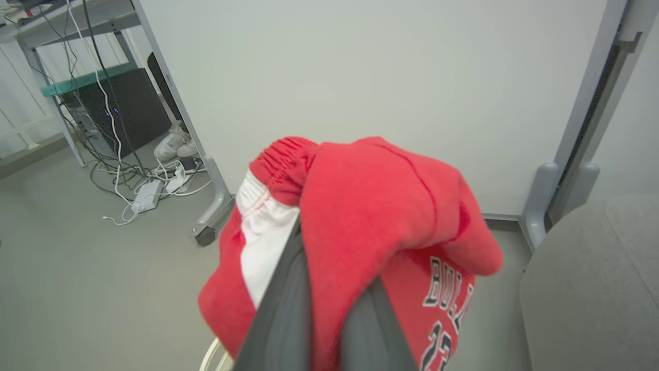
Quick check: how far is point (138, 91) from point (141, 193)?
[A] 0.972 m [B] 4.667 m [C] 2.130 m
[A] 0.972 m
Check whether point (270, 121) lies at a greater depth than point (141, 193).
[A] Yes [B] No
[B] No
Which sits further from the lens, point (138, 91) or point (506, 182)?
[A] point (506, 182) [B] point (138, 91)
[B] point (138, 91)
